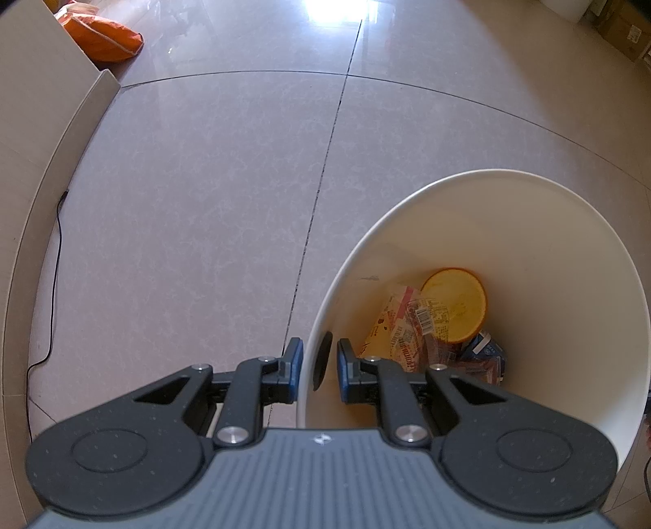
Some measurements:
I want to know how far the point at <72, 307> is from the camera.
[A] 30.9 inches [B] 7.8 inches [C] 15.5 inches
C

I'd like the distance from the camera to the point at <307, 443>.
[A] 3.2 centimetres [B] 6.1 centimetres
B

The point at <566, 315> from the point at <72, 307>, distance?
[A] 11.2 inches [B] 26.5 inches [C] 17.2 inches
B

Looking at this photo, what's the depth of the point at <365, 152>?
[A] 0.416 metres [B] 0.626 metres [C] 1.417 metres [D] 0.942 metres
A

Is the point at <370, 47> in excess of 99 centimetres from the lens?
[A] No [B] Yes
A

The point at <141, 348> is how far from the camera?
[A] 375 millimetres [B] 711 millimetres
A

